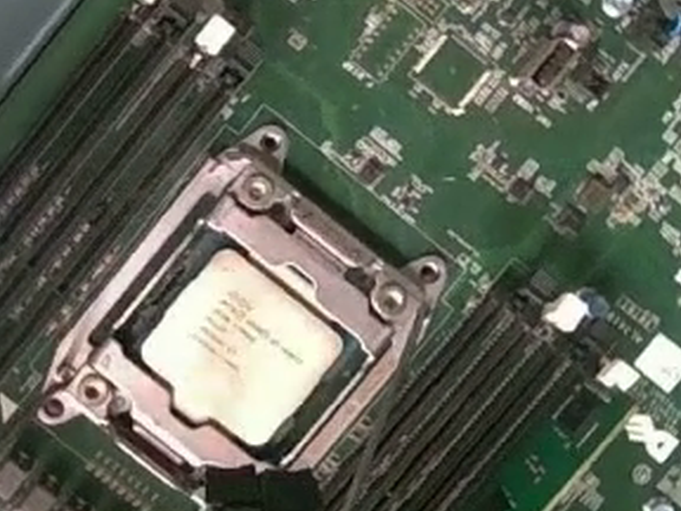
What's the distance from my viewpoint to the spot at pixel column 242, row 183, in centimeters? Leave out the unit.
25.0

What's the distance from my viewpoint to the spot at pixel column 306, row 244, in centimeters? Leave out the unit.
25.4

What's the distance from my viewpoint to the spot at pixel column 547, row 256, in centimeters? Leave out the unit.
27.1

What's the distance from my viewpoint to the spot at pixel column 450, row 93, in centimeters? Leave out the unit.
25.9

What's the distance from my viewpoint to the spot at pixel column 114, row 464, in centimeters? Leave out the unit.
26.5

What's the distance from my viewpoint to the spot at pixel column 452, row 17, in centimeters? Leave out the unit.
25.6

